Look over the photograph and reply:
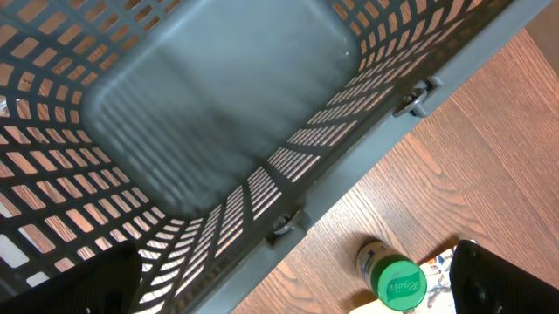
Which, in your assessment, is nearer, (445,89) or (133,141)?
(445,89)

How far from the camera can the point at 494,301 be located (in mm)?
61

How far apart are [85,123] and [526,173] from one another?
2.200ft

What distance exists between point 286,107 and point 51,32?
26.8 cm

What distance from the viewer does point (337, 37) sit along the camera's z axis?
0.401 metres

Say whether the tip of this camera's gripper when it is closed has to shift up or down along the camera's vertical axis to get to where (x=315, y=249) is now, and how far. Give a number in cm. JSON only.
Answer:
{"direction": "down", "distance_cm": 10.8}

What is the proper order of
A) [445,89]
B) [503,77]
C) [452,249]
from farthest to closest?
[503,77] → [452,249] → [445,89]

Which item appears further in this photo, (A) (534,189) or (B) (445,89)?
(A) (534,189)

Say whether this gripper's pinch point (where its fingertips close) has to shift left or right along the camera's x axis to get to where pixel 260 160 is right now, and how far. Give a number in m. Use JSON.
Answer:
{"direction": "left", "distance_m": 0.027}

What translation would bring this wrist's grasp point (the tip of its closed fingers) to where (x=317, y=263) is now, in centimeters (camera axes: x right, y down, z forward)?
(5.7, 12.9, 34.0)

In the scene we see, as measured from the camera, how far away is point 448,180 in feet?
1.479

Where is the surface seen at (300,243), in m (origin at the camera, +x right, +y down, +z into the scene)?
(0.030, 0.131, 0.433)

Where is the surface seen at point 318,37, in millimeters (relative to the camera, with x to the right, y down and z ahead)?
(53, -172, 404)

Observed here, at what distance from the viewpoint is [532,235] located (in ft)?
1.513

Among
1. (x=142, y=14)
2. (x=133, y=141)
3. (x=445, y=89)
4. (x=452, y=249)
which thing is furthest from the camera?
(x=452, y=249)

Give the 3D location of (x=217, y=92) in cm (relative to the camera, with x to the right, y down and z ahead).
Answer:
(-8.8, -9.2, 39.6)

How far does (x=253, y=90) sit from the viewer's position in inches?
15.72

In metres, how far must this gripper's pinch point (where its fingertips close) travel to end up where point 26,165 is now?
0.287

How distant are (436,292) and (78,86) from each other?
577 millimetres

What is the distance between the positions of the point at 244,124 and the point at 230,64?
0.284 feet

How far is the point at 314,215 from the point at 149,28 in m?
0.347

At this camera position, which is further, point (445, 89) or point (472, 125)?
point (472, 125)

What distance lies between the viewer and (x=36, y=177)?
25.7 centimetres

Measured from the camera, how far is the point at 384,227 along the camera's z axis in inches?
17.43

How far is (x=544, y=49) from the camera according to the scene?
464 mm

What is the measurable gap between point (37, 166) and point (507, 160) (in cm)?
63.3

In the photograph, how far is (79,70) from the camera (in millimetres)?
327
